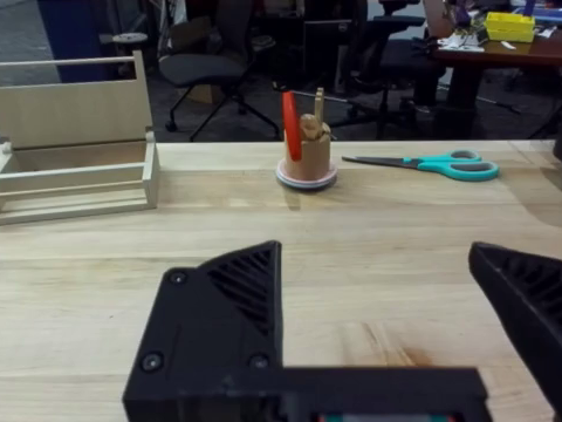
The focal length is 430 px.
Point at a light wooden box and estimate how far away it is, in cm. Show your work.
Location: (77, 170)
Opposite edges: (7, 140), (154, 135)
Span in pixels = √((154 - 7)² + (140 - 135)²) = 147 px
True span ≈ 17.9 cm
Distance from the camera = focal length × true span / span in pixels = 430 × 17.9 / 147 = 52.4 cm
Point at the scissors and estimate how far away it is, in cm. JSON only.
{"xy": [459, 164], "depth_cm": 58.0}
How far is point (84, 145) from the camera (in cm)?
55.8
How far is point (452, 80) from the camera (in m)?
1.608
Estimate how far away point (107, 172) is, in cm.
51.0
